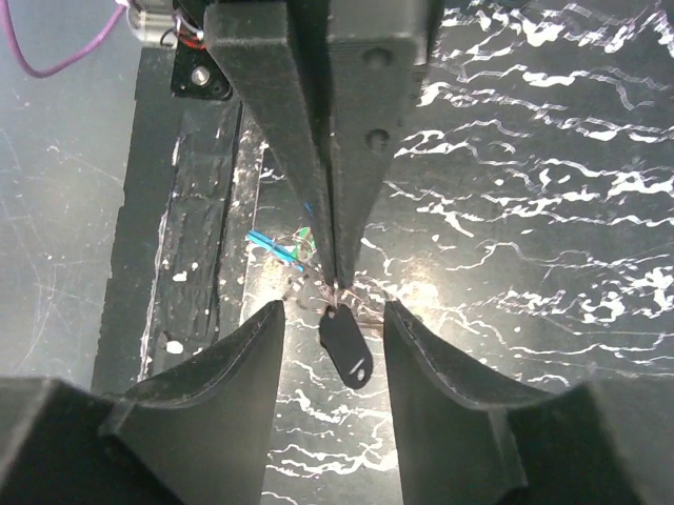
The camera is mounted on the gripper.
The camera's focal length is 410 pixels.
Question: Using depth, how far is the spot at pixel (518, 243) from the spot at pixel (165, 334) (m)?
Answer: 0.390 m

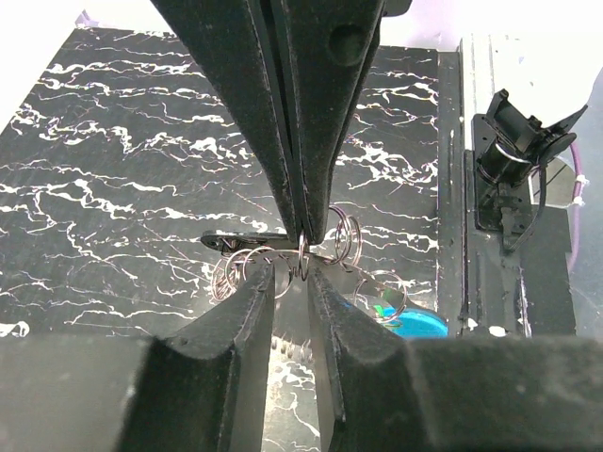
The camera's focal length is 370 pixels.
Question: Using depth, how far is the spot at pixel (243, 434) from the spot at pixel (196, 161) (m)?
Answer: 0.515 m

